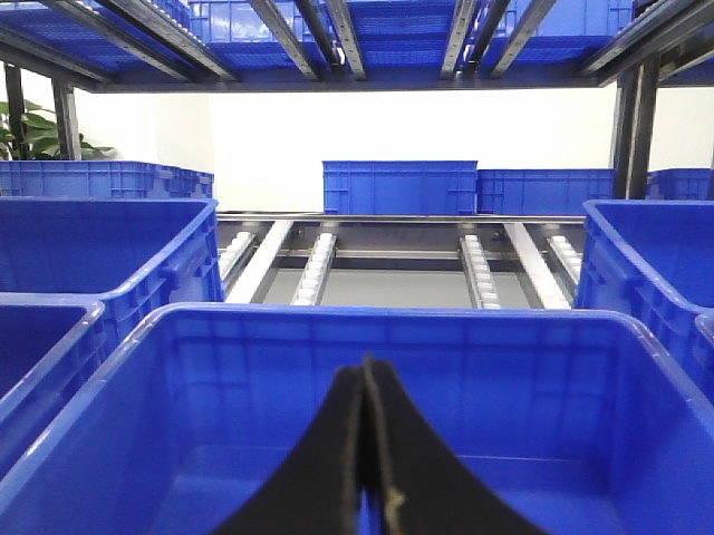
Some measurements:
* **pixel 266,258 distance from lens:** 100.1 centimeters.
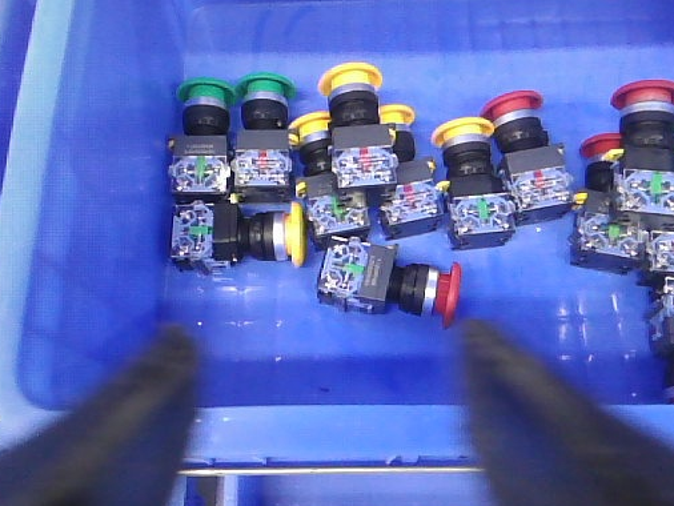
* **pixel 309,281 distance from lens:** 38.9 centimeters.
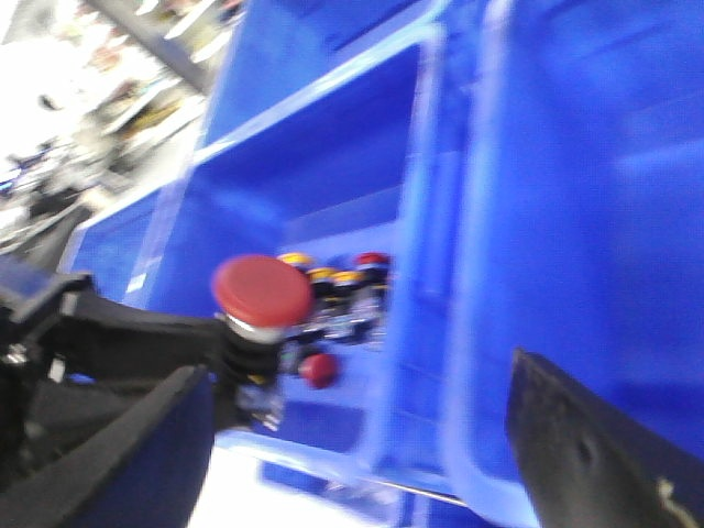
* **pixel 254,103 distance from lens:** 78.5 centimeters.
